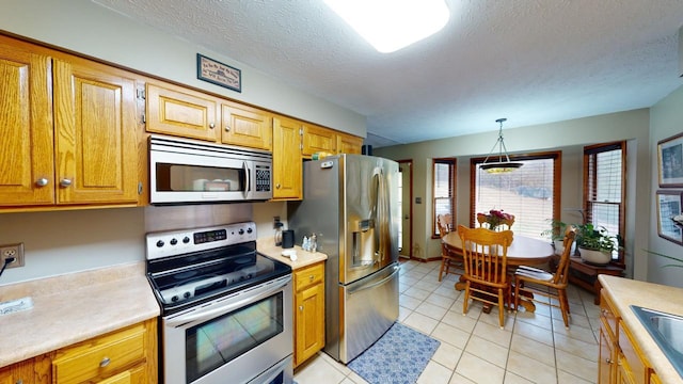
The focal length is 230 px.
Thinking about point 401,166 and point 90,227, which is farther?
point 401,166

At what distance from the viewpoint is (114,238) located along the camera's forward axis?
1.47m

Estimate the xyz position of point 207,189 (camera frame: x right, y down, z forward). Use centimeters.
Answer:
(-87, -2, 150)

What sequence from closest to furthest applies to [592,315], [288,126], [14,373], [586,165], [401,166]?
[14,373] < [288,126] < [592,315] < [586,165] < [401,166]

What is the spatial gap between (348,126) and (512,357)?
2.63m

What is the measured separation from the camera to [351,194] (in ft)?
6.16

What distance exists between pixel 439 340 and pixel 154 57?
3.09 metres

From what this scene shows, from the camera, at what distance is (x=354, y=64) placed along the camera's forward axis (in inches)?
65.8

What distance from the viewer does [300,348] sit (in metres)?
1.78

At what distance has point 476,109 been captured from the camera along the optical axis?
261 cm

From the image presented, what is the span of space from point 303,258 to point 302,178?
72 cm

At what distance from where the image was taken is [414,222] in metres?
4.59

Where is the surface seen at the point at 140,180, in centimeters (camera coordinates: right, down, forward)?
(-115, -6, 132)

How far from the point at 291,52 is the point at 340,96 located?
0.79m

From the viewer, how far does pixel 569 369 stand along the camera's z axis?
181cm

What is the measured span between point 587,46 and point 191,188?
2649 mm

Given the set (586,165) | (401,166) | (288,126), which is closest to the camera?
(288,126)

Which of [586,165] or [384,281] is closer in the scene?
[384,281]

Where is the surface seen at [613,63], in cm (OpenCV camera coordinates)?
(195, -92, 165)

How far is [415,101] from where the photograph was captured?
239cm

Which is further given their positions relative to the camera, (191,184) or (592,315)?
(592,315)

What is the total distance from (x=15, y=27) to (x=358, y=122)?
236cm

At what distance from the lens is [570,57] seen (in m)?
1.57
